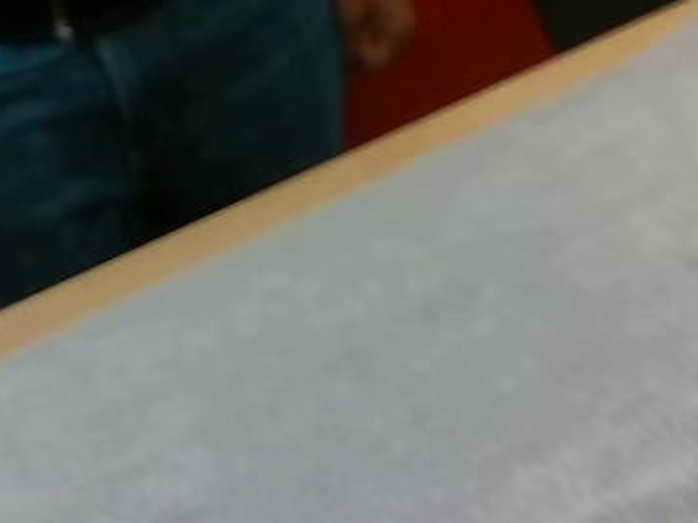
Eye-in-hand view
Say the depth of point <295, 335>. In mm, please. 566 mm
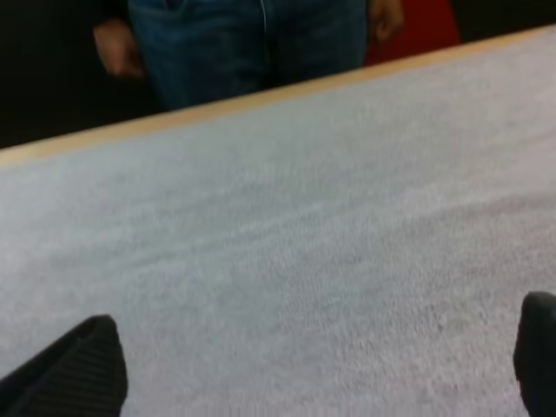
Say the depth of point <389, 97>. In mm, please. 586 mm
